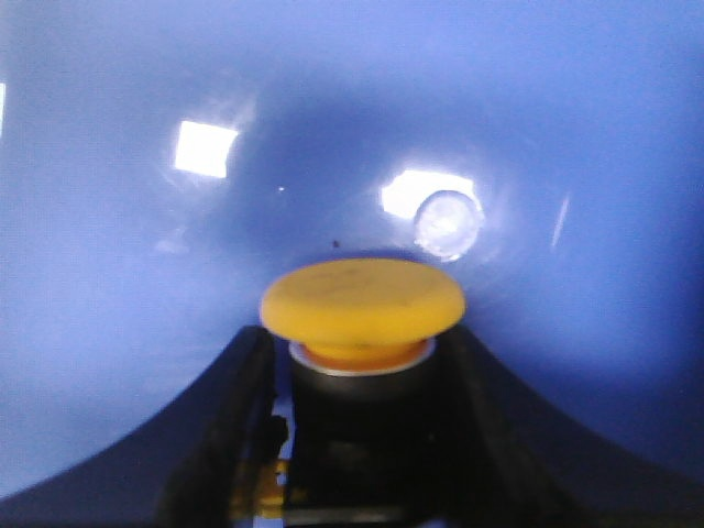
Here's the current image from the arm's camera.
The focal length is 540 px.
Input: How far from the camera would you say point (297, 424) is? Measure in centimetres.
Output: 11.0 cm
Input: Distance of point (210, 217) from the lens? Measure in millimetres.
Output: 127 mm
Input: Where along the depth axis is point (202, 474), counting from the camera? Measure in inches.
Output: 2.8 in
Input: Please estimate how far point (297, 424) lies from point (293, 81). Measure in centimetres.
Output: 7.5 cm
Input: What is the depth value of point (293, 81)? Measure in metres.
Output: 0.124 m
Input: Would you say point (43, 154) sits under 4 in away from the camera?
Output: no
